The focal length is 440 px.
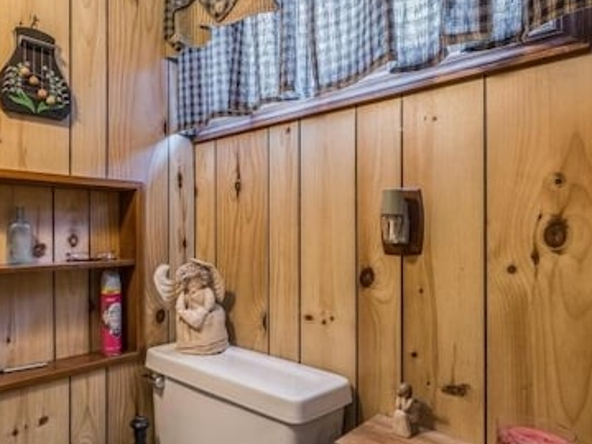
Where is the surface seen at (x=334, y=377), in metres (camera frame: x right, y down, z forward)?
(0.08, 0.36, 1.04)

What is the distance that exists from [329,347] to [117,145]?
0.80 metres

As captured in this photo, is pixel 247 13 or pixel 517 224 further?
pixel 247 13

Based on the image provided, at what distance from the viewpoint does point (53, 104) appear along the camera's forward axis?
3.36ft

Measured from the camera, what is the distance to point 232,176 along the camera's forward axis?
1.27 m

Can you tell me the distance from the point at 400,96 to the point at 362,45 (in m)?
0.14

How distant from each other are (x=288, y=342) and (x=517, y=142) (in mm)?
692

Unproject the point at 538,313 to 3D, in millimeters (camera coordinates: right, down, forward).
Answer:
(421, 164, 859)

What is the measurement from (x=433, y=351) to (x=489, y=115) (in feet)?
1.57

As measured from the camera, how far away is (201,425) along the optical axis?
1.04m

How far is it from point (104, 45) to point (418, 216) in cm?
94

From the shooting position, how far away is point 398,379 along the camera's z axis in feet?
3.27

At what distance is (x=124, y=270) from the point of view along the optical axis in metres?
1.22

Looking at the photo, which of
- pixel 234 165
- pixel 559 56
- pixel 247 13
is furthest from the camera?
pixel 234 165

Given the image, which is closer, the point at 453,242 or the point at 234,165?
the point at 453,242

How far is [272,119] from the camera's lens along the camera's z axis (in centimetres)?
119

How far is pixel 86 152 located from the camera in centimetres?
111

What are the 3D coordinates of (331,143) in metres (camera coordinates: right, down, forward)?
(0.07, -0.19, 1.09)

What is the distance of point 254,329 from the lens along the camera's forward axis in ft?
4.03

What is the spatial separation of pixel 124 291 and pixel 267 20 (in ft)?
2.84

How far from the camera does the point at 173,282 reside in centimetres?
123

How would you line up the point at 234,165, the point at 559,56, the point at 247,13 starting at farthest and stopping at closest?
the point at 234,165, the point at 247,13, the point at 559,56

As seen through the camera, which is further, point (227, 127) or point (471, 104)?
point (227, 127)
